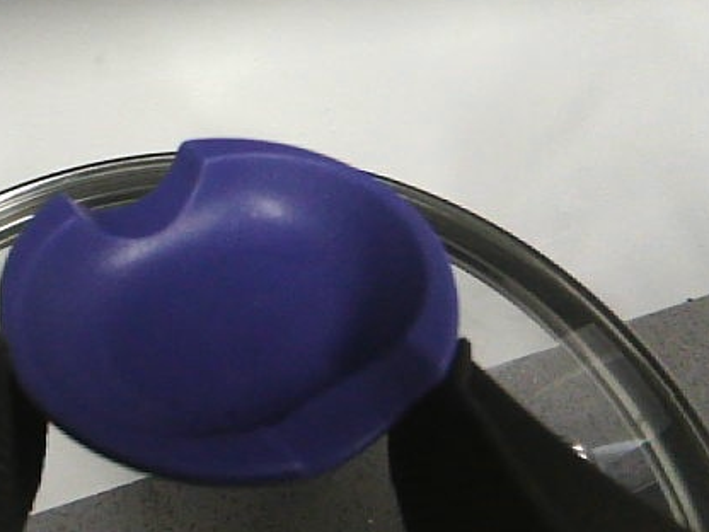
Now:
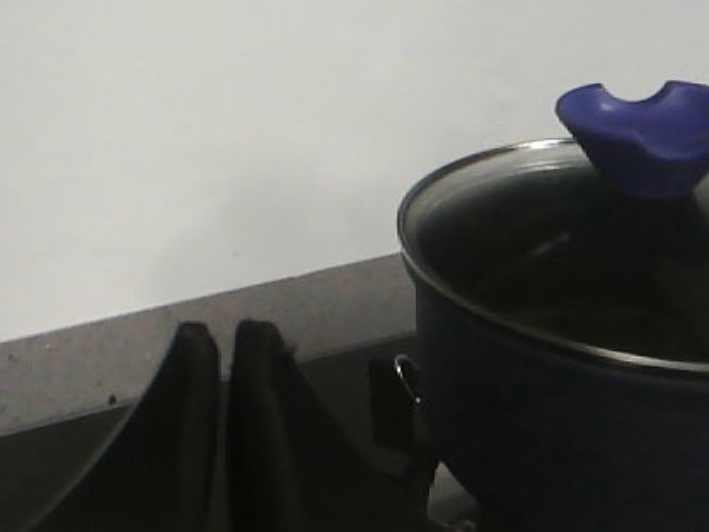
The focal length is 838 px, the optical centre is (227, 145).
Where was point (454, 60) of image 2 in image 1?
[521, 172]
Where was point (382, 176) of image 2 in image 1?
hidden
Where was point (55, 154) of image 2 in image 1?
hidden
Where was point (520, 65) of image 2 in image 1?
[587, 176]
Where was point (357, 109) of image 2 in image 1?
hidden
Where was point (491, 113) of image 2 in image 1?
[546, 229]
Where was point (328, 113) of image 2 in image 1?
hidden
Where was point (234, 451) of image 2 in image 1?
on the gripper
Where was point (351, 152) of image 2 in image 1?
hidden
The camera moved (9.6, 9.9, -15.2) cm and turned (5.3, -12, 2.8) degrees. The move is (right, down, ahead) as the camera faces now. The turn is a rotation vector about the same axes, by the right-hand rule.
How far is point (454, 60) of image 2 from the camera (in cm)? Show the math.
Same point in image 1: (521, 172)
Lens distortion: small
Without the rotation = (521, 172) rotated by (-5.3, 12, -2.8) degrees = (743, 237)
Disparity in x = 743 - 454 = 289 px
Pixels from centre = 743 - 227 = 516 px
Depth = (focal length · move right - pixels from centre · move ahead) / disparity = (838 · 9.6 - 516 · (-15.2)) / 289 = (8044.8 - (-7843.2)) / 289 = 15888 / 289 = 55.0 cm
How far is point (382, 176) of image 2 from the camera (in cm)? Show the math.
Same point in image 1: hidden, so can't triangulate
Estimated depth ≈ 56.8 cm
